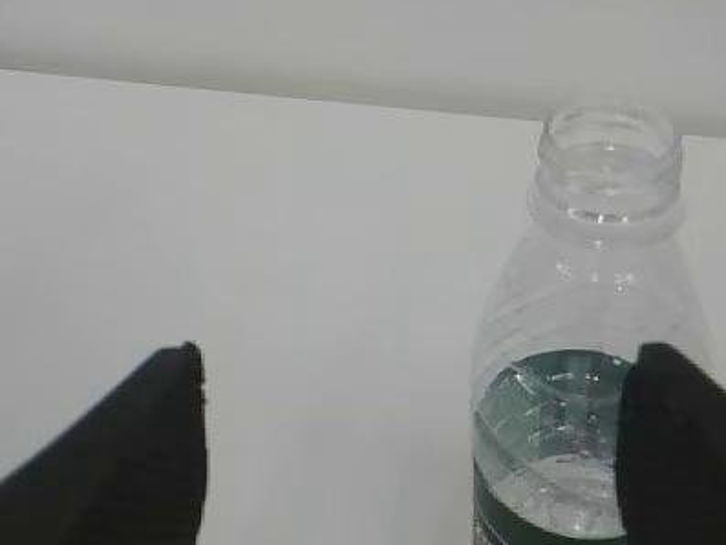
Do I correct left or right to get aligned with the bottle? right
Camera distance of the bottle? 19.6 centimetres
